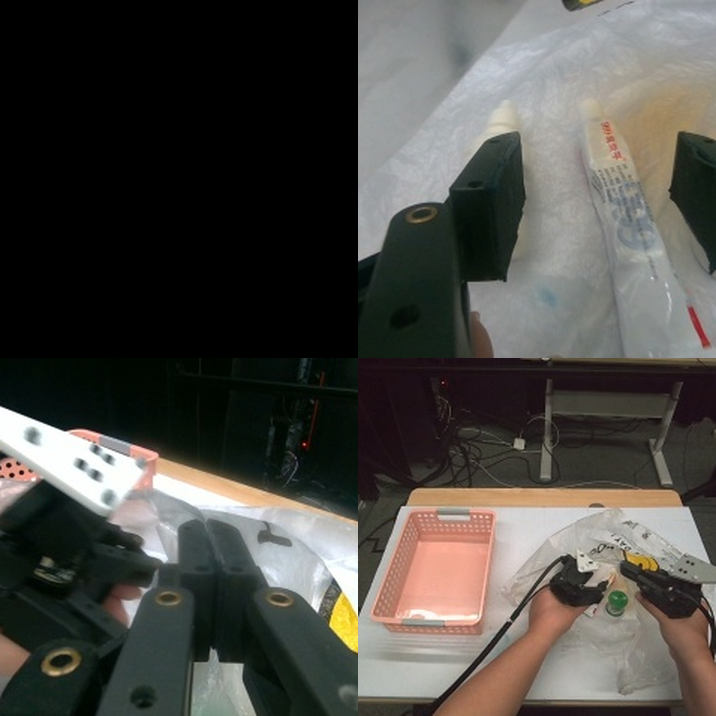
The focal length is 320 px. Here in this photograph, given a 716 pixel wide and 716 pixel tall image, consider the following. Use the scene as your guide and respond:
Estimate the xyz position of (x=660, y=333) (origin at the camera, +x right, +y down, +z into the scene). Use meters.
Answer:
(0.045, 0.057, 0.114)

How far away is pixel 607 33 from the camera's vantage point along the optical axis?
0.737 feet

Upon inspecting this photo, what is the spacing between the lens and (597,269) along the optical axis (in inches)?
5.46

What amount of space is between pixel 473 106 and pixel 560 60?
6.5 cm

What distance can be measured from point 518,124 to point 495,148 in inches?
3.34

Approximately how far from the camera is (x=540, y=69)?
8.29 inches

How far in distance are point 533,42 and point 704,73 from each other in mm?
116

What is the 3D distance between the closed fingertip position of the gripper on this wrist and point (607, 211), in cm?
3.9

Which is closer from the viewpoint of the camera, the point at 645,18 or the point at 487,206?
the point at 487,206

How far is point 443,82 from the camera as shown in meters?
0.210

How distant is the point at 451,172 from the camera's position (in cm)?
17.3

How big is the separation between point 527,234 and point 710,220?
86mm

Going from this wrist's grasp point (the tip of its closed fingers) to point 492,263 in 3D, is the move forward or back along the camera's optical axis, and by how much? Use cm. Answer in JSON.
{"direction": "back", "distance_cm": 1.9}

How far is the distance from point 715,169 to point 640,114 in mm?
105

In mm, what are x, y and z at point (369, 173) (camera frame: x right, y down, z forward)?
(-86, -3, 181)

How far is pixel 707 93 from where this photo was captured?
18.3 centimetres

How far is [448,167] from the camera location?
17.5cm

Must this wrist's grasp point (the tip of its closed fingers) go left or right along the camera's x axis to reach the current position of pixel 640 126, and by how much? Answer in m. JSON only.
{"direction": "right", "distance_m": 0.039}

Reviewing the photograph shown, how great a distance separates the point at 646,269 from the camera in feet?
0.407

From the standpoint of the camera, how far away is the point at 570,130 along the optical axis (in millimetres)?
181

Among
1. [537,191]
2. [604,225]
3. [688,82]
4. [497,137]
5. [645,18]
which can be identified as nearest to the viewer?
[497,137]

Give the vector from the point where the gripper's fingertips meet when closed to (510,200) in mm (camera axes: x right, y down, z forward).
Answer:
(-27, 11, -5)

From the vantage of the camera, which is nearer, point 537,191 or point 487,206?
point 487,206

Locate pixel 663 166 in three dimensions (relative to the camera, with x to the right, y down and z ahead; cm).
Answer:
(6.5, -0.7, 16.1)

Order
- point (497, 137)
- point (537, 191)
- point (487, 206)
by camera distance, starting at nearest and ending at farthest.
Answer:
1. point (487, 206)
2. point (497, 137)
3. point (537, 191)

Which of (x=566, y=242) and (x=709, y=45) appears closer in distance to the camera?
(x=566, y=242)

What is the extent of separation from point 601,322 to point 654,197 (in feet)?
0.208
